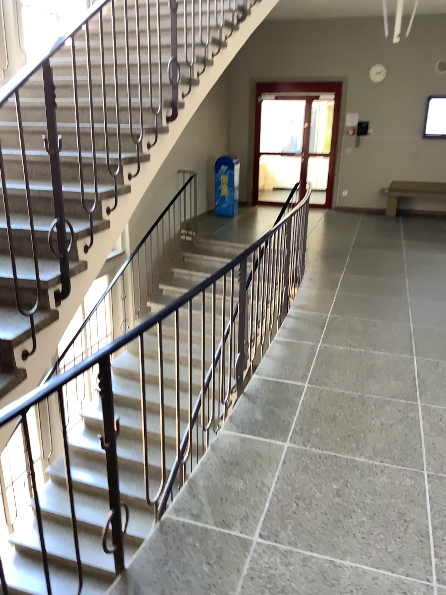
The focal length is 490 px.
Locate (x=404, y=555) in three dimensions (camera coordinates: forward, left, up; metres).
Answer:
(1.96, -0.72, -1.05)

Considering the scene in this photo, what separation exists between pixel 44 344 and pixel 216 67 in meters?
2.89

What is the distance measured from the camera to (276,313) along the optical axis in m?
3.75

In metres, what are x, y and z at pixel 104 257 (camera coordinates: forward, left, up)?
(2.76, 0.66, 0.18)

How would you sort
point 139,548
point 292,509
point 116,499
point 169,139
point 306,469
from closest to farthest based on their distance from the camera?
point 116,499 → point 139,548 → point 292,509 → point 306,469 → point 169,139

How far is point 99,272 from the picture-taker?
2721 mm

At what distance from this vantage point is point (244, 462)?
2490mm

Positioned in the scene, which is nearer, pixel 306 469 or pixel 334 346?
pixel 306 469

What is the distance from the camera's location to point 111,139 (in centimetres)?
308

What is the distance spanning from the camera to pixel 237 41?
442 cm

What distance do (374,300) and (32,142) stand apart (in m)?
3.40

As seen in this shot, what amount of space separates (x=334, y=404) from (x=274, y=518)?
3.40ft

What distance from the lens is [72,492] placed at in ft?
6.00

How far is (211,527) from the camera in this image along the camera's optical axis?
2.07 m

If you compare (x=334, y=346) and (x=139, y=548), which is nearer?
(x=139, y=548)

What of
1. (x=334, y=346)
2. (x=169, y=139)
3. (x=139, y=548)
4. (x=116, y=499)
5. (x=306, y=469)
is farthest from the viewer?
(x=334, y=346)

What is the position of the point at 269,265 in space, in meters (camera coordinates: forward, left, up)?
(3.47, -0.33, 0.18)

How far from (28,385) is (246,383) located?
1.50m

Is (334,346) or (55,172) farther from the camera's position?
(334,346)

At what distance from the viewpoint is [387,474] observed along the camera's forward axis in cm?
241

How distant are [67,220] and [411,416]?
221 cm

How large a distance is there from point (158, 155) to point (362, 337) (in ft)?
7.02

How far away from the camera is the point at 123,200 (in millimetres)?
2939
